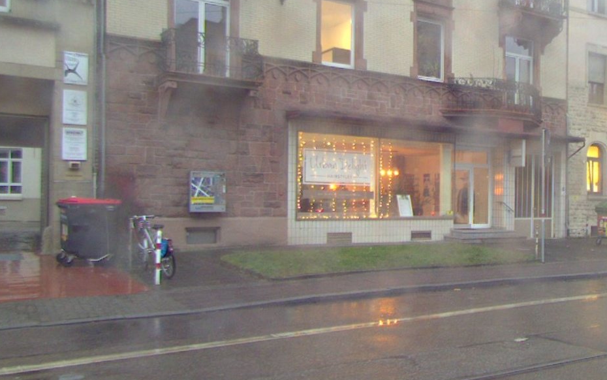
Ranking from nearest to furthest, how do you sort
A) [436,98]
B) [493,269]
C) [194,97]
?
[493,269] < [194,97] < [436,98]

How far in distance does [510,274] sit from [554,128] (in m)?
12.3

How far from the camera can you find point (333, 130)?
762 inches

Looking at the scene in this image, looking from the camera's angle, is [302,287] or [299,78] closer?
[302,287]

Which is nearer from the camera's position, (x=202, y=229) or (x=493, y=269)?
(x=493, y=269)

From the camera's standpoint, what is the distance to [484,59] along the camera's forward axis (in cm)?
2162

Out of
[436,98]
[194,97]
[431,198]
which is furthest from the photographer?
[431,198]

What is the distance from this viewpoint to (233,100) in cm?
1774

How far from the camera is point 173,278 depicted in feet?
37.9

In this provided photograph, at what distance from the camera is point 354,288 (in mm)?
10899

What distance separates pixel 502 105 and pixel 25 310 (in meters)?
18.9

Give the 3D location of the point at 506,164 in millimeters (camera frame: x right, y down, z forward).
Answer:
(7183, -865, 22066)

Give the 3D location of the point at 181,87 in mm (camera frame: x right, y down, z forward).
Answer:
(-3038, -2507, 17172)

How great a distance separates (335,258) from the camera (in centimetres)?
1318

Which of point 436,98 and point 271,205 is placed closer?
point 271,205

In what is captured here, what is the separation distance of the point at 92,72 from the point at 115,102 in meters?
0.82

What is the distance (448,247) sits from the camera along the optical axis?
15332 millimetres

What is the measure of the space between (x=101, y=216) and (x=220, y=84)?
513 cm

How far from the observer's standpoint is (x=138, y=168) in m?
16.7

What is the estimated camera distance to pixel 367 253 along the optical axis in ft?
45.7

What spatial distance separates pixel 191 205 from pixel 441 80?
915 cm

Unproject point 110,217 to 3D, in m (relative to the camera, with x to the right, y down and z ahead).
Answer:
(-3.79, 0.52, 13.68)

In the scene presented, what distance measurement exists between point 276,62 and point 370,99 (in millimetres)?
3212
